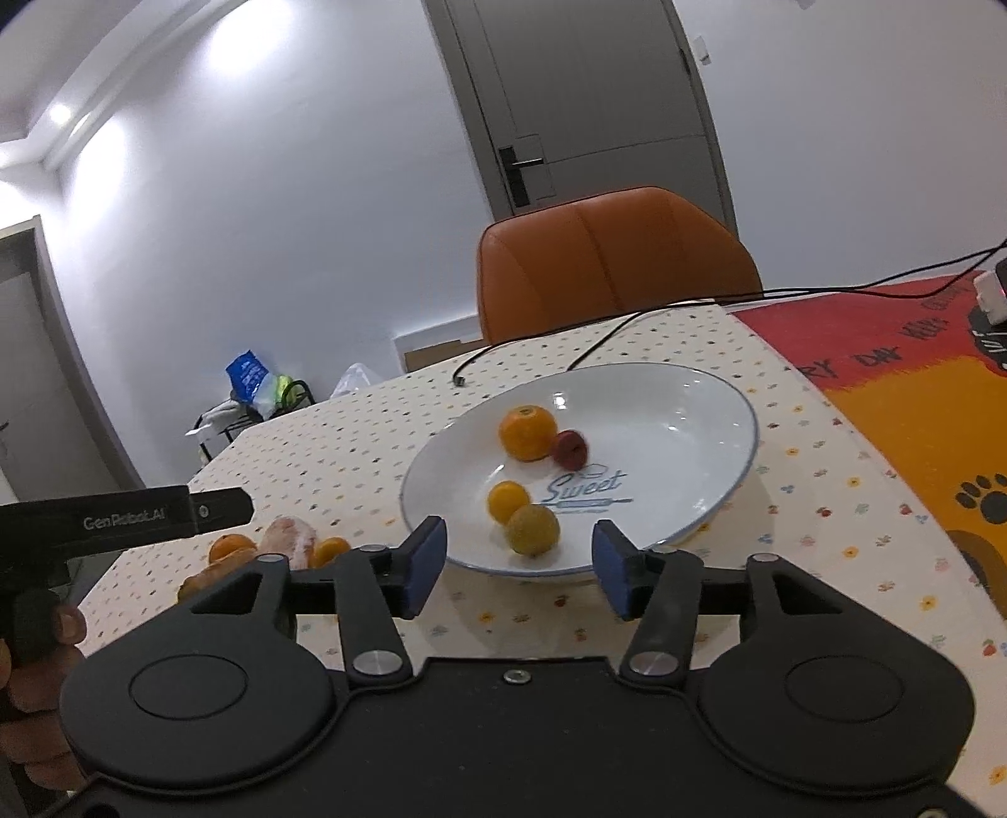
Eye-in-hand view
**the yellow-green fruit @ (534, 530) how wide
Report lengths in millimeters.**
28mm

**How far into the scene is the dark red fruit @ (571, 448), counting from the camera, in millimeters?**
294mm

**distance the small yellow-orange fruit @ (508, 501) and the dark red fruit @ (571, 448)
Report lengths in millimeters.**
59mm

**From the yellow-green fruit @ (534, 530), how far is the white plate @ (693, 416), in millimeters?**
129mm

